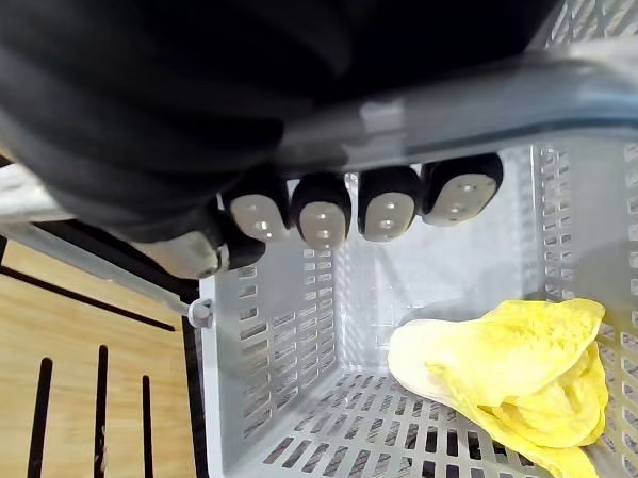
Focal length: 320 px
Comparing the grey plastic basket located at (285, 346) and pixel (459, 125), the more distant object is the grey plastic basket located at (285, 346).
Between pixel (314, 433) and pixel (390, 334), the one more in the foreground is pixel (314, 433).
Between pixel (326, 409) and pixel (410, 186), the one lying at greater depth is pixel (326, 409).
In this image, the depth of pixel (369, 345) is roughly 35.4 cm.
The camera sees pixel (565, 0) at a depth of 19.7 cm.
